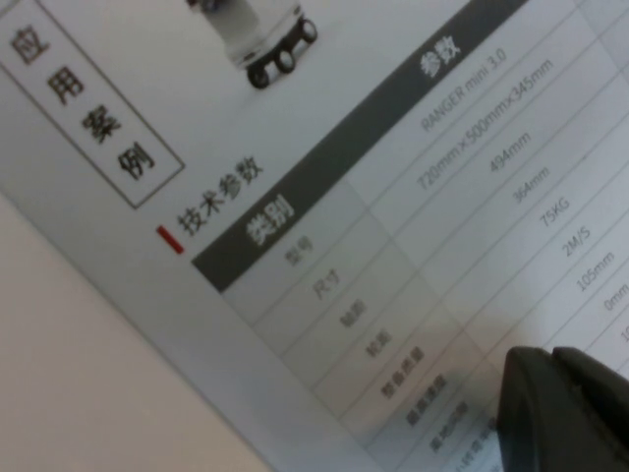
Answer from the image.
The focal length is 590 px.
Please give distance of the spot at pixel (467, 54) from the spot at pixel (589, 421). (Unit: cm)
7.6 cm
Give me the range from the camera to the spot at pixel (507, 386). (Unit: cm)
11.1 cm
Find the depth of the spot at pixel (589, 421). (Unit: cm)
8.3 cm
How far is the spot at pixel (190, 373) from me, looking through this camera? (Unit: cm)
11.2 cm
